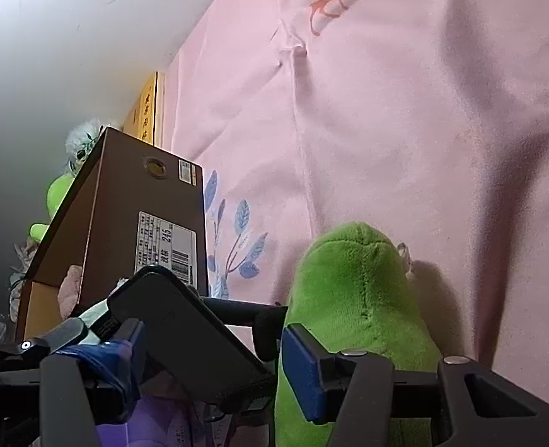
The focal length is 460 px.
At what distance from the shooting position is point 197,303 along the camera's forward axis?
20.3cm

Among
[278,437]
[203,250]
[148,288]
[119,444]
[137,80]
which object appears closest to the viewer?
[278,437]

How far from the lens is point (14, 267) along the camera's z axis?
1110 millimetres

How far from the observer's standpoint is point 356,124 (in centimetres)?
30.2

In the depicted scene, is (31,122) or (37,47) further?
(31,122)

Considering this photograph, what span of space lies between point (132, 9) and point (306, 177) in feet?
1.573

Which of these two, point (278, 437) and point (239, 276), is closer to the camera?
point (278, 437)

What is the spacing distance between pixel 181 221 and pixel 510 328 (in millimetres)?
319

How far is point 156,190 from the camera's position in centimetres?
43.5

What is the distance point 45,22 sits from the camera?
61.7 cm

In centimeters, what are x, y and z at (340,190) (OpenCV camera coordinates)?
(4.2, -2.1, 29.6)

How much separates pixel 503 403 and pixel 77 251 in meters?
0.591

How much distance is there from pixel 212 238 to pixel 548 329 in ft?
1.029

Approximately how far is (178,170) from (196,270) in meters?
0.115

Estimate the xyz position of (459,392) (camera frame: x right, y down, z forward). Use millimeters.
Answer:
(34, 30, 77)

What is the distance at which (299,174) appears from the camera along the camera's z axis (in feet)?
1.119

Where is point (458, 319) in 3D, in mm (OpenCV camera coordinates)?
(84, 43, 199)

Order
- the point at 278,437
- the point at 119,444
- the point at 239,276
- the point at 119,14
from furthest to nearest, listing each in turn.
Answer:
the point at 119,14
the point at 239,276
the point at 119,444
the point at 278,437

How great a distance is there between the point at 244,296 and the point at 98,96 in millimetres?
552

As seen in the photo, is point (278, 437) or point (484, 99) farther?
point (484, 99)

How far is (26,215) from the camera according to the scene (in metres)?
0.962

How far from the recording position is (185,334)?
0.702ft

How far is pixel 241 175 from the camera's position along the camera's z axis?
0.417 metres
